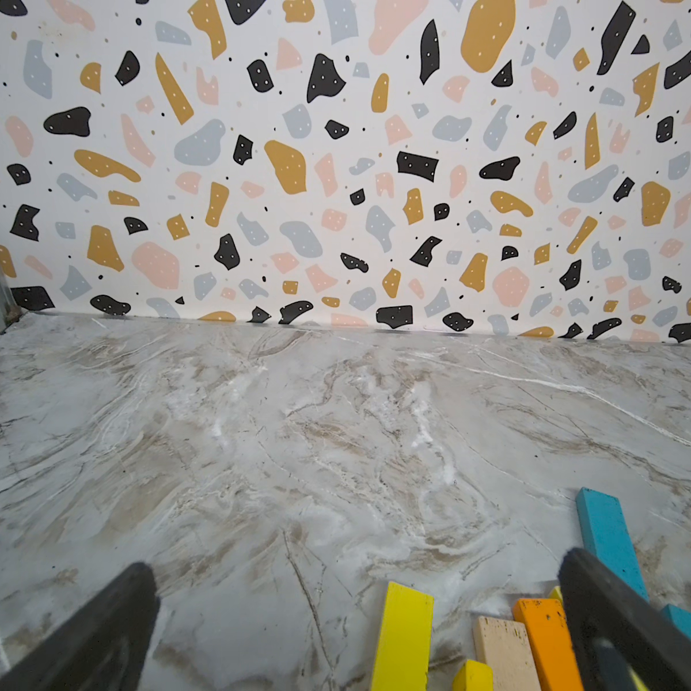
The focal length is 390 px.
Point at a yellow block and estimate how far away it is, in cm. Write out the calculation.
Location: (402, 633)
Opposite edges: (379, 636), (430, 640)
Span in pixels = sqrt((430 - 379)^2 + (640 - 636)^2) = 51 px
True span ≈ 3.0 cm
Distance from the camera = focal length * true span / span in pixels = 390 * 3.0 / 51 = 22.9 cm
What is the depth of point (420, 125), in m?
0.459
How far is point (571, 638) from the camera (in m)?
0.090
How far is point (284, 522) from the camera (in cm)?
29.6
